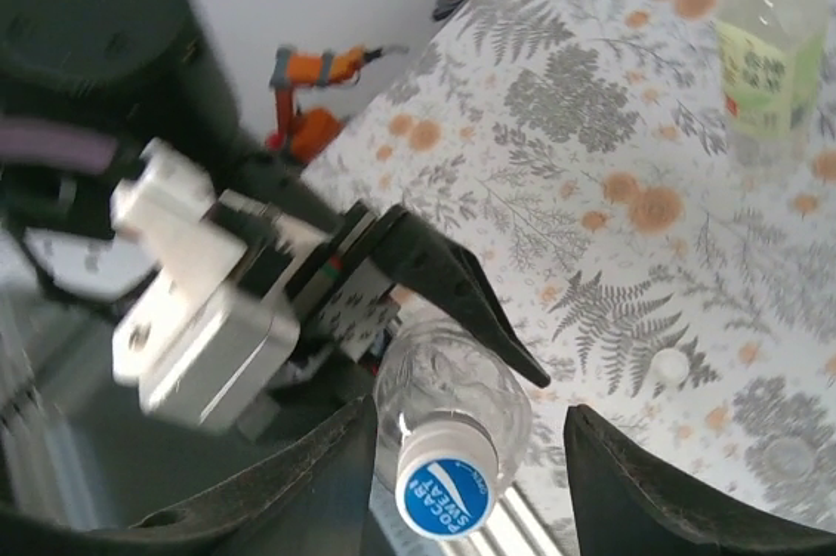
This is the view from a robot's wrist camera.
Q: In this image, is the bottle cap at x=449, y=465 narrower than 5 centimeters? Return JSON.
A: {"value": true}
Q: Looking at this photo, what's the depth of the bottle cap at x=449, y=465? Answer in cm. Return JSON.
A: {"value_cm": 16.4}
